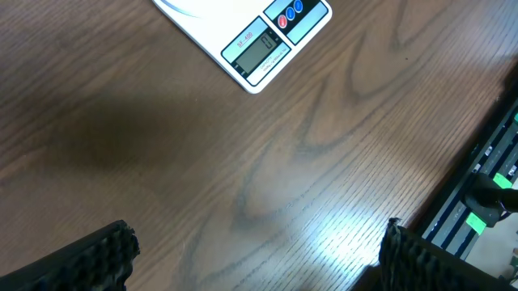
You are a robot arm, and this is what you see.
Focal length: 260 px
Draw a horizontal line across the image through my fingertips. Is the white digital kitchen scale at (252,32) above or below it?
above

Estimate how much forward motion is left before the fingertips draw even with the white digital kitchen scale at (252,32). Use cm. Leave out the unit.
26.1

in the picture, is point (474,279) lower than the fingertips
yes

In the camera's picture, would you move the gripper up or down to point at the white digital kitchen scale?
up

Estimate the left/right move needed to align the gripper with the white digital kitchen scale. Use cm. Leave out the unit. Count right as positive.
-1.0

